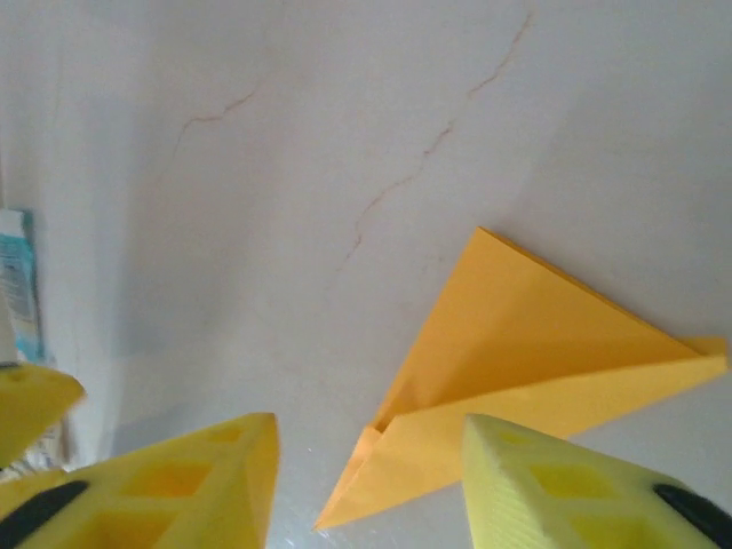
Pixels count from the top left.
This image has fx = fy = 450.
Prompt: How much is the distance from the surface at (610, 309) to the surface at (320, 343)?
Response: ~138 millimetres

Prompt: Need the camera-distance difference: the surface at (320, 343) minus the surface at (547, 217).
Response: ~76 millimetres

Prompt: depth check: the surface at (544, 445) vs the narrow folded orange-yellow paper plane at pixel (538, 366), which is farther
Response: the narrow folded orange-yellow paper plane at pixel (538, 366)

Prompt: what is distance of the surface at (610, 309) to the camera
Response: ~148 millimetres

Prompt: How far off is the surface at (520, 205) from whoever took this picture?
Response: ~165 millimetres

Prompt: What is the Euclidean distance between the surface at (547, 217) and the narrow folded orange-yellow paper plane at pixel (538, 366)?
Response: ~54 millimetres

Prompt: Let me know whether the surface at (33, 431) is farther from the camera than 100 millimetres. True or false?
Response: true

Prompt: Checking: how far is the surface at (591, 82) from the surface at (33, 431)?
Response: ~308 millimetres

